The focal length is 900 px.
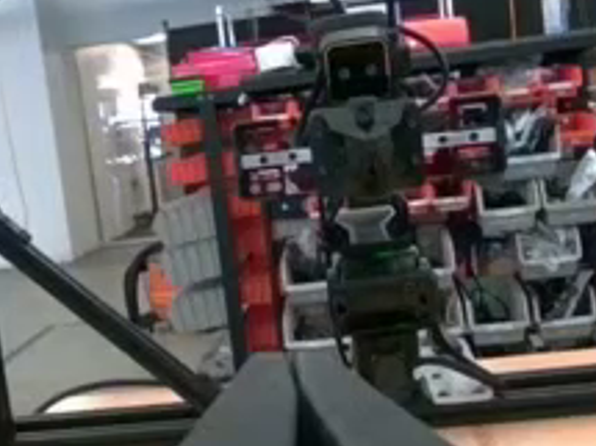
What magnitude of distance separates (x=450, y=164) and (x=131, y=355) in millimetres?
321

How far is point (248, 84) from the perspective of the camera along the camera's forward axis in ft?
7.900

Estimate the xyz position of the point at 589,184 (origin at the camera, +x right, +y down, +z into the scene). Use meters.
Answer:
(0.697, -0.093, 2.267)

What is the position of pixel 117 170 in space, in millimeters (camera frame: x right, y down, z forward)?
(-1055, -304, 5116)

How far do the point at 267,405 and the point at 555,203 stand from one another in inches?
87.29

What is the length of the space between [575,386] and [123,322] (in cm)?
39.0

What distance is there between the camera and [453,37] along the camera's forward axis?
2.288 m

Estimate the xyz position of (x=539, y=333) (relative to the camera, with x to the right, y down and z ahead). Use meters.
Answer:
(0.595, 0.279, 2.322)

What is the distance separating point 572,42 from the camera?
225.6cm

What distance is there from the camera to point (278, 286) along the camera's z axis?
2.613 meters

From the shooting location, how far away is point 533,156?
7.348 feet

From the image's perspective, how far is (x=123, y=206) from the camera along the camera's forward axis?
5115mm

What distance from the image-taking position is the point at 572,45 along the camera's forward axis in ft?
7.415

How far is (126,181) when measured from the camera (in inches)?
201.44

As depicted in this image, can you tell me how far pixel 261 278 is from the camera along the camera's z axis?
2624 millimetres

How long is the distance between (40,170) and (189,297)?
8.348 feet

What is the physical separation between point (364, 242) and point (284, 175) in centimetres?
11.9
